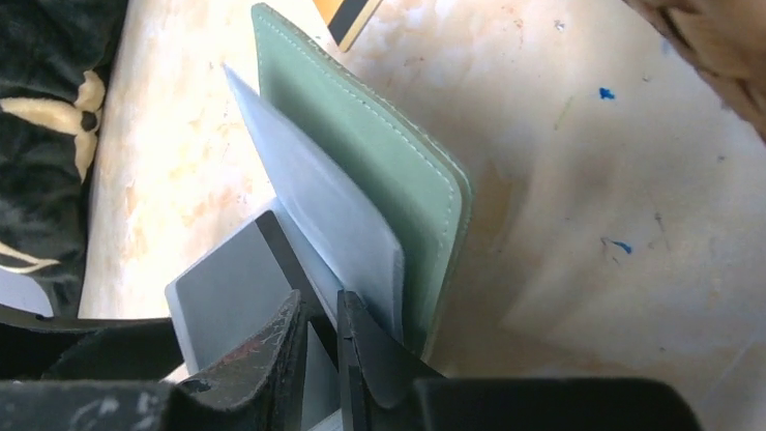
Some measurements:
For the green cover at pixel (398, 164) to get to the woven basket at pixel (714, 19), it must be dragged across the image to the right.
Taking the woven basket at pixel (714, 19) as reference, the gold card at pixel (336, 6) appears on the left side in the photo.
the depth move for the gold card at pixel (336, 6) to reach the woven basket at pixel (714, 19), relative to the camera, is closer
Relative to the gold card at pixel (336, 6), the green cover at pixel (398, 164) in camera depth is closer.
